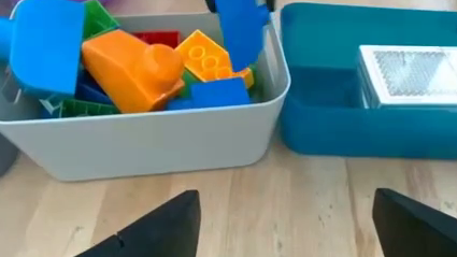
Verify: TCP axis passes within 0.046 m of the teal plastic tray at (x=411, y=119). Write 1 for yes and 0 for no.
0
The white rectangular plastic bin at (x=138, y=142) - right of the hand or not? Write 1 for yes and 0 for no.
0
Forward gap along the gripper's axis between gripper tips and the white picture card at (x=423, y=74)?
17.8 cm forward.
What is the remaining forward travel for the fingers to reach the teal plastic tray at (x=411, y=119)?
Roughly 13.9 cm ahead of the tips.
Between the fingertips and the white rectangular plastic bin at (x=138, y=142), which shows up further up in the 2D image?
In the 2D image, the white rectangular plastic bin at (x=138, y=142) appears further up.
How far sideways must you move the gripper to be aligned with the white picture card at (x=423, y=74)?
From here, 12.4 cm to the right.
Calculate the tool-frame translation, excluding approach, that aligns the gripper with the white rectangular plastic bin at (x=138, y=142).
Go 8.6 cm to the left and 2.5 cm down.
